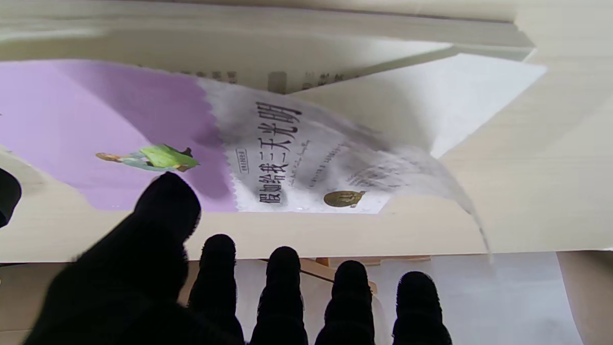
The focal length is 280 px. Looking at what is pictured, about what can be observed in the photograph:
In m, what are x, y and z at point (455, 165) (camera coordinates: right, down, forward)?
(0.099, -0.005, 0.193)

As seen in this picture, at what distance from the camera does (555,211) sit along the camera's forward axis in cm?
27.5

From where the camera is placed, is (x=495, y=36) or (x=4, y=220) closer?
(x=495, y=36)

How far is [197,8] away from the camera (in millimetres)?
91

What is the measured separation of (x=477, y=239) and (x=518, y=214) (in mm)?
73

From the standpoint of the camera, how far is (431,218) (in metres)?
0.277

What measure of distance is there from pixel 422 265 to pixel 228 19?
48.0 centimetres

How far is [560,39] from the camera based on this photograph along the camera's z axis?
0.117 meters

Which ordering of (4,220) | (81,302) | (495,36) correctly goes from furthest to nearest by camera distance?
1. (4,220)
2. (495,36)
3. (81,302)

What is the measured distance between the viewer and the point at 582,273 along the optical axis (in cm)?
43.0

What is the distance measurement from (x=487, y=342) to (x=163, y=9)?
20.75 inches

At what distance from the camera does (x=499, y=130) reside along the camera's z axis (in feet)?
0.534

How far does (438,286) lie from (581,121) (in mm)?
362

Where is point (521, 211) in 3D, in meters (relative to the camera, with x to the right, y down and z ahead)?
(0.201, 0.037, 0.271)

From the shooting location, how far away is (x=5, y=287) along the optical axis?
39.8 centimetres

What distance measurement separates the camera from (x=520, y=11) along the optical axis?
106 millimetres

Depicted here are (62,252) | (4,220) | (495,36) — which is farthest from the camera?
(62,252)

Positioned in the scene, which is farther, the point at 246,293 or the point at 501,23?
the point at 246,293

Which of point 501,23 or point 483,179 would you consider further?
point 483,179

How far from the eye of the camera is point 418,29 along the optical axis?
0.318ft

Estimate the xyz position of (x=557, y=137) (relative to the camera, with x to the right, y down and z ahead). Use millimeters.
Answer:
(147, -20, 171)

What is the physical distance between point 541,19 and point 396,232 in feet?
0.757

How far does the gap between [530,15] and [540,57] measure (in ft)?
0.077
